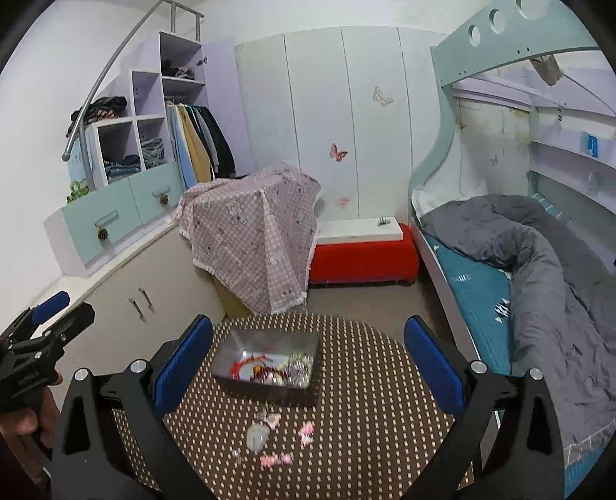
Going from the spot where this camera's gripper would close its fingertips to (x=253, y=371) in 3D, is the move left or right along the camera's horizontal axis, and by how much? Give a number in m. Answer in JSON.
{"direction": "left", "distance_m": 0.088}

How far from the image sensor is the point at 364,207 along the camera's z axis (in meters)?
1.694

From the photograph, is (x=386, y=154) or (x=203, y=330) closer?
(x=203, y=330)

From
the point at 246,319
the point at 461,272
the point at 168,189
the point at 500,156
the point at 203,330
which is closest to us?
the point at 203,330

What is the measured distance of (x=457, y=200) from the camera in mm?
1377

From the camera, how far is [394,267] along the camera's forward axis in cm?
148.0

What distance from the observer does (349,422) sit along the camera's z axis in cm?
25.4

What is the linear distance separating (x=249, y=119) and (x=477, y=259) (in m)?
1.678

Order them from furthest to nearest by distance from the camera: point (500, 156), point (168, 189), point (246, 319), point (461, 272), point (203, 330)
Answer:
point (500, 156) → point (168, 189) → point (461, 272) → point (246, 319) → point (203, 330)

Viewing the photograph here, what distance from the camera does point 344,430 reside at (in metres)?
0.242

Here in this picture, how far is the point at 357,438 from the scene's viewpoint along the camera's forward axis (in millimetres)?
229

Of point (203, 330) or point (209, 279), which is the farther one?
point (209, 279)

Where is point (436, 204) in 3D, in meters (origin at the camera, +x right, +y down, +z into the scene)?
(0.859, -0.307, 1.390)

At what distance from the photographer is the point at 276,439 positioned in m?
0.242

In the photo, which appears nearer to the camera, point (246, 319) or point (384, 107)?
point (246, 319)

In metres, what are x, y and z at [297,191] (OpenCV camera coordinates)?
(-0.055, -0.346, 1.360)

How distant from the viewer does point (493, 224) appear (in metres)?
0.969

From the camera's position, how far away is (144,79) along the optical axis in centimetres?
82.8

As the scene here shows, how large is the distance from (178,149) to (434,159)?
1627 mm

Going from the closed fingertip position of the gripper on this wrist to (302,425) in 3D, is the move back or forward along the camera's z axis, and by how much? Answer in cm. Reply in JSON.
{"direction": "forward", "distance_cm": 12.8}

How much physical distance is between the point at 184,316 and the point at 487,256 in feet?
4.957

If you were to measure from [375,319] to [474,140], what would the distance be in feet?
4.766

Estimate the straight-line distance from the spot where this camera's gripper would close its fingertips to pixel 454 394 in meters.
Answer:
0.087

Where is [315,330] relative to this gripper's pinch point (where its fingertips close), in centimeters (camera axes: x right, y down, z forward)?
(1.6, 10.8, 29.1)

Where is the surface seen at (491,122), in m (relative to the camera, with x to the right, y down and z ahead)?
(1.353, -0.946, 1.157)

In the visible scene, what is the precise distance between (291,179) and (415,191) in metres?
0.866

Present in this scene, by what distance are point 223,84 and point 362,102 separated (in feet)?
3.222
